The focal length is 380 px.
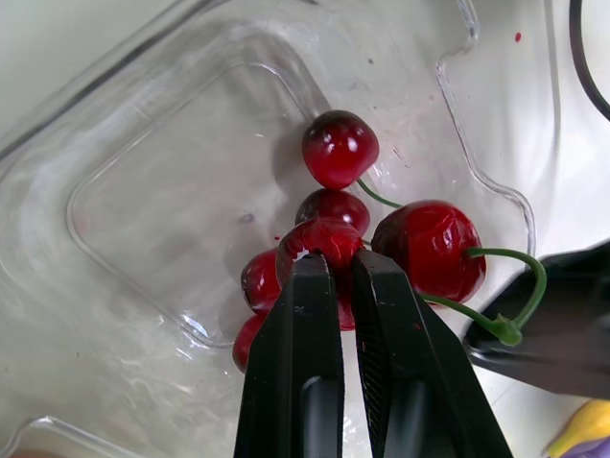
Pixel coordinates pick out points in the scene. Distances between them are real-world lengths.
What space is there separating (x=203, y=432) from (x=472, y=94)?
8.51 inches

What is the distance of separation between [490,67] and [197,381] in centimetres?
21.3

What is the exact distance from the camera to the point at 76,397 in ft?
0.500

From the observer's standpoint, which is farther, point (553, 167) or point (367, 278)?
point (553, 167)

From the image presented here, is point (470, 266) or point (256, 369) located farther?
point (470, 266)

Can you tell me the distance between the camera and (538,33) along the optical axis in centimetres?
20.0

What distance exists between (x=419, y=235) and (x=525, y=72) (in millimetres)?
163

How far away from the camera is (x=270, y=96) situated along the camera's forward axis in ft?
0.497

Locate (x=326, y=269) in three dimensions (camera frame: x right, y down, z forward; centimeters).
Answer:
(0.5, 0.9, 8.7)

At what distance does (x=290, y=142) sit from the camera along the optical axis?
0.525 ft

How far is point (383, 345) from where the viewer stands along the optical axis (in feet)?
0.211

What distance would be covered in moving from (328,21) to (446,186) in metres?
0.106

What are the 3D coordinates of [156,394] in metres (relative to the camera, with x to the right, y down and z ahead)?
(-0.066, 0.073, 0.168)

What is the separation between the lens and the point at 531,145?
0.742ft

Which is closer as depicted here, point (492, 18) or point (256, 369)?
point (256, 369)

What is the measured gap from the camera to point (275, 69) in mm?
150

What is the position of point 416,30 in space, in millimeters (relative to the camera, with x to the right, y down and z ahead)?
(50, -90, 170)

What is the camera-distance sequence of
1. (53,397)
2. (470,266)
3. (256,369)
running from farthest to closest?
(53,397) → (470,266) → (256,369)

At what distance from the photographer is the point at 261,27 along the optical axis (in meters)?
0.143

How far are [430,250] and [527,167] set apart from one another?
17.2 cm

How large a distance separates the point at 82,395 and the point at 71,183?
0.285 feet

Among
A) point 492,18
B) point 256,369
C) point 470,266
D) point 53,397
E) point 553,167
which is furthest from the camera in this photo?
point 553,167

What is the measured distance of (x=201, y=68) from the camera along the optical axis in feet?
0.451
